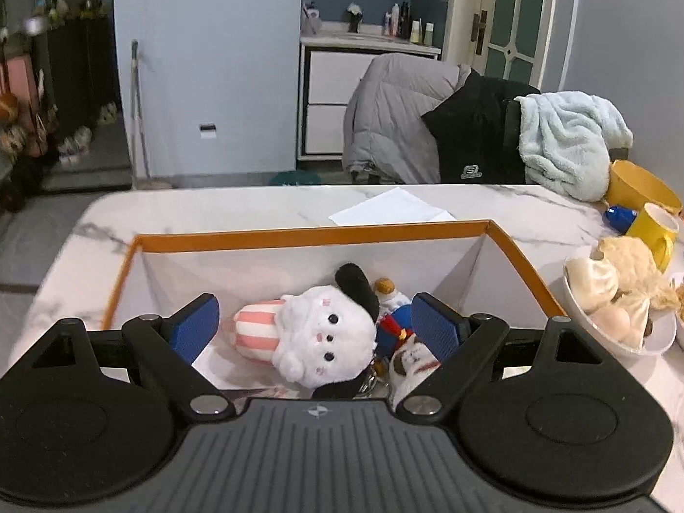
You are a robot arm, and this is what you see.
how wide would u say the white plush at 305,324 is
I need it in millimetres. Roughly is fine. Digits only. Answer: 70
